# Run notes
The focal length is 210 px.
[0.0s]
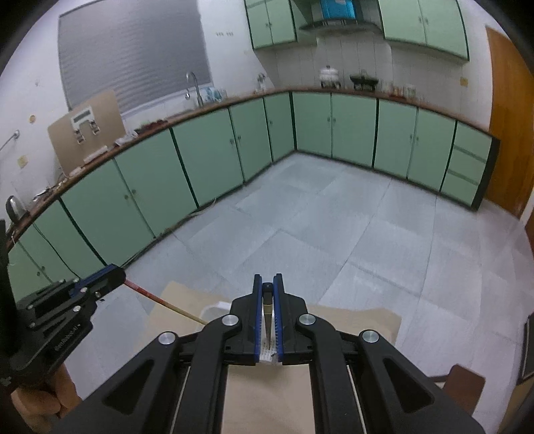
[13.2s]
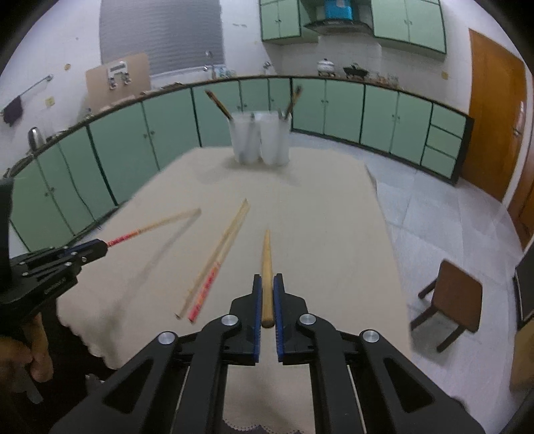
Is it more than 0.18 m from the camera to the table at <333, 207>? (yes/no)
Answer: yes
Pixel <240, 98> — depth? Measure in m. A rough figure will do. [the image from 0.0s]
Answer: 1.5 m
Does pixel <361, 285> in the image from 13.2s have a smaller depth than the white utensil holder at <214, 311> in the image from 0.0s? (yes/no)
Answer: yes
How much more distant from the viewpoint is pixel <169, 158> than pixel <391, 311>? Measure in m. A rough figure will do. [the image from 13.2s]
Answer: 1.3 m
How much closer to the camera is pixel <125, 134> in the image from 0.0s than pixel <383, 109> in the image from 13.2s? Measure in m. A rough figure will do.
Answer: 0.5 m
